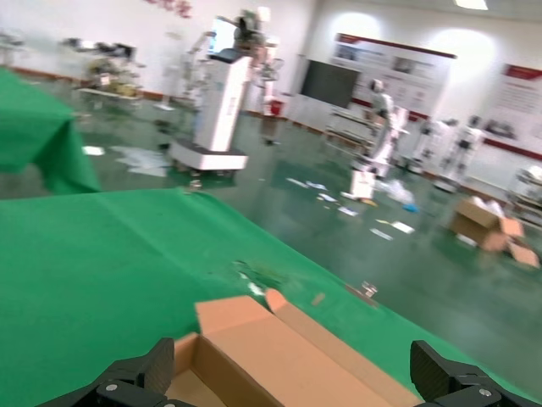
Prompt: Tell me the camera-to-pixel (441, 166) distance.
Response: Looks like 4.78 meters.

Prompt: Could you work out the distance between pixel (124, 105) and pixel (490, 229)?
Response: Somewhere around 4.55 meters.

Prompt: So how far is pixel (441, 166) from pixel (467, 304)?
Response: roughly 3.10 meters

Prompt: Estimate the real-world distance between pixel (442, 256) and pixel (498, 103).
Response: That's roughly 3.00 meters.

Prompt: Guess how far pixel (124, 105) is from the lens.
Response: That's 4.43 meters.

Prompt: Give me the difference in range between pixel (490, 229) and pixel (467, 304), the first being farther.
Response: Pixel (490, 229) sits 0.95 meters further back.

